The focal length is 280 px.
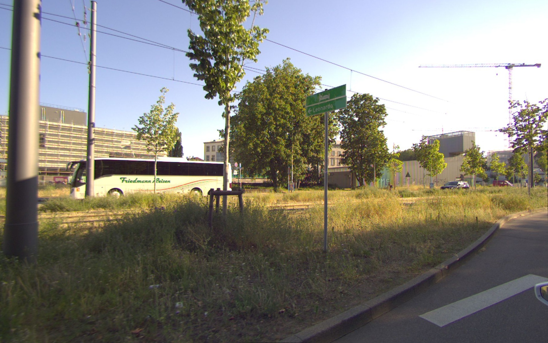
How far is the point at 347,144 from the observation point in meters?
54.3

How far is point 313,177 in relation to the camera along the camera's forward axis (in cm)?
4500

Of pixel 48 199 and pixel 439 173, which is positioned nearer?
pixel 48 199

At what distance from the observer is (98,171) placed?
20.7 meters

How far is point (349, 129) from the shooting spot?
48.1 m

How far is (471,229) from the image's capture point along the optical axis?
7616mm

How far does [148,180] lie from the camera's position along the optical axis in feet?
73.6

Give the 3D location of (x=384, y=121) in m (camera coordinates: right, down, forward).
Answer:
(18.52, -8.43, 47.85)

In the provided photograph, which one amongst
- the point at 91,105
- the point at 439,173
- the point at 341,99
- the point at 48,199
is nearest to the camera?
the point at 341,99

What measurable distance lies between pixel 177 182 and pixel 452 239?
21.1m

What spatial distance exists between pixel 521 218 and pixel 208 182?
68.6 ft

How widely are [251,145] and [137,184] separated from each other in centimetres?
1404

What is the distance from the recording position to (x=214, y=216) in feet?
19.2

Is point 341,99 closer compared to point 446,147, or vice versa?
point 341,99

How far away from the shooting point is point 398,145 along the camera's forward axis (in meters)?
48.4

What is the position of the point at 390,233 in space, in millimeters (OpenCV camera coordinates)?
(2715, 1349, 6652)

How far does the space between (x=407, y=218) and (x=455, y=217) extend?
85.1 inches

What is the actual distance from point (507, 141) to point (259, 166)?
94.0 ft

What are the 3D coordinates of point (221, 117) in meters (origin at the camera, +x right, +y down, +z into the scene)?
(-1.13, -1.11, 5.78)

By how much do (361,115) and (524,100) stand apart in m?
30.3

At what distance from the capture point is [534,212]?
1286cm

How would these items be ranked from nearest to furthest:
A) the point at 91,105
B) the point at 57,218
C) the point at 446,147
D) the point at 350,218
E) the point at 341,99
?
the point at 341,99 < the point at 57,218 < the point at 350,218 < the point at 91,105 < the point at 446,147

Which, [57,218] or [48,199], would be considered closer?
[57,218]
